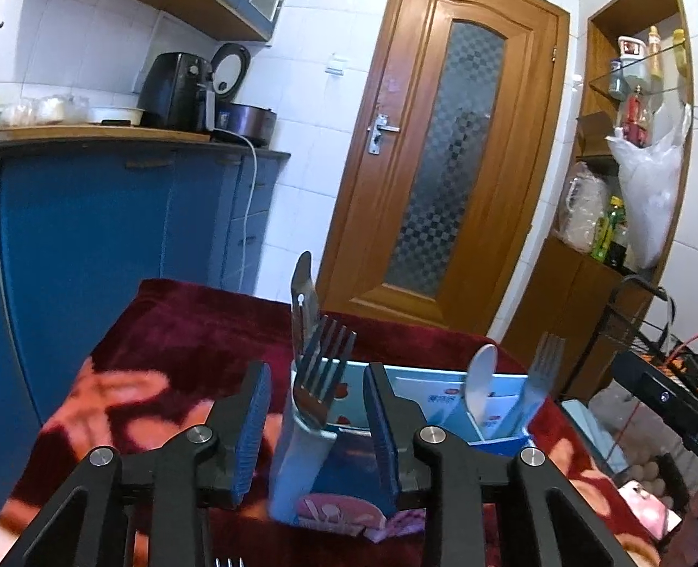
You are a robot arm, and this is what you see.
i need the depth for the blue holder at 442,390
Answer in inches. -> 8.7 in
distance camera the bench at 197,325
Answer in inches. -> 14.3 in
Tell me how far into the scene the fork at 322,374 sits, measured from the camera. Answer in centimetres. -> 14.0 cm
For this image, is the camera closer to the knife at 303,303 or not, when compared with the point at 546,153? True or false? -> true
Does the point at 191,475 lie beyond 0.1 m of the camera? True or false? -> false
